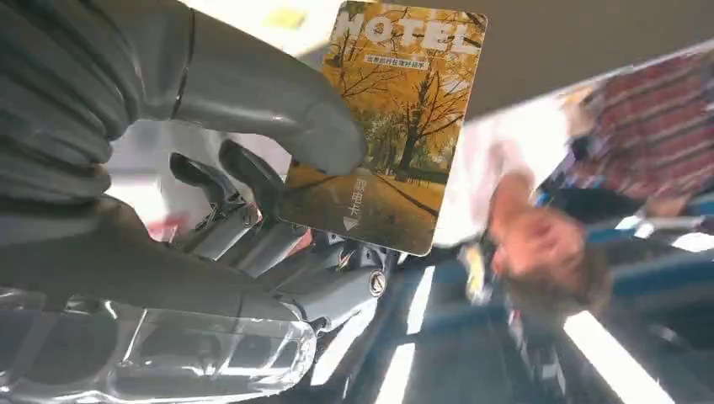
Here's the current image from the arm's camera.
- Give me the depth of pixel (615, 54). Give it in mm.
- 199 mm.
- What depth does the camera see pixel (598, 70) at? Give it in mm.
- 200 mm.
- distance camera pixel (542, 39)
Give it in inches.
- 8.7 in.
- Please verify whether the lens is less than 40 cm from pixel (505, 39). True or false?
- True.
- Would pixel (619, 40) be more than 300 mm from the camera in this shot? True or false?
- False.
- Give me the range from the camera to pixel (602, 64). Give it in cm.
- 20.0 cm.
